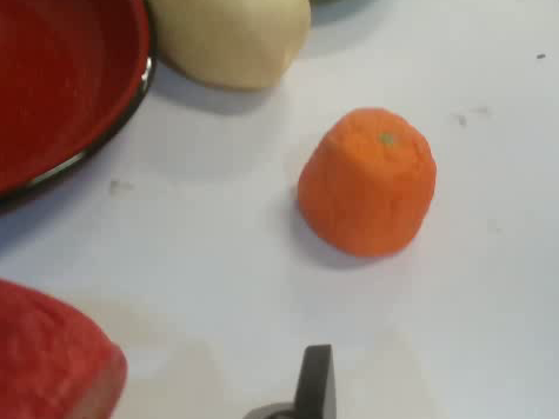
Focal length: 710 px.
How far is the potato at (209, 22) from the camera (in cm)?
35.7
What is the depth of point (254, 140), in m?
0.370
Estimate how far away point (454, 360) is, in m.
0.318
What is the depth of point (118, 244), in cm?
30.9
